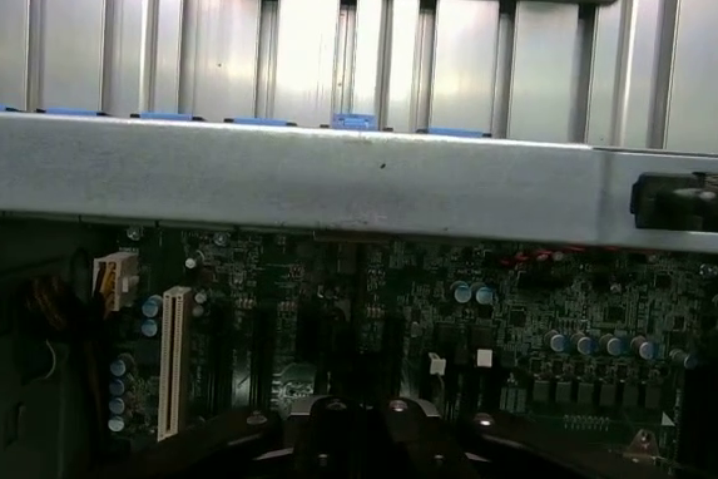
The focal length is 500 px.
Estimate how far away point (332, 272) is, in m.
0.23
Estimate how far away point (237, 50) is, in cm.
25.1
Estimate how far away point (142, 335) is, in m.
0.23
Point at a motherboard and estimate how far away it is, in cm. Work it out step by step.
Pixel: (575, 339)
Endpoints: (109, 338), (696, 347)
Size in the image = √((696 - 109)² + (347 - 338)²) = 587 px
Real size ≈ 28.1 cm
Depth = focal length · real size / size in the image = 500 · 28.1 / 587 = 23.9 cm
